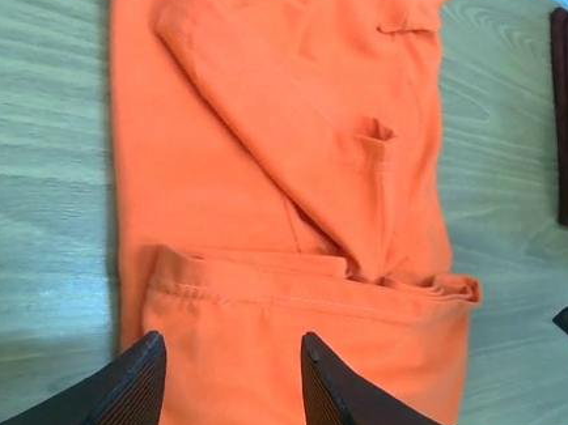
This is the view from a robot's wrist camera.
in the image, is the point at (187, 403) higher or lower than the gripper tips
Lower
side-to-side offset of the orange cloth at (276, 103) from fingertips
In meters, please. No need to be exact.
Right by 0.02 m
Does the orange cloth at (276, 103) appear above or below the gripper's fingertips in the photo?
Above
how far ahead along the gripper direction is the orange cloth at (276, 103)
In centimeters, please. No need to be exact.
14 cm
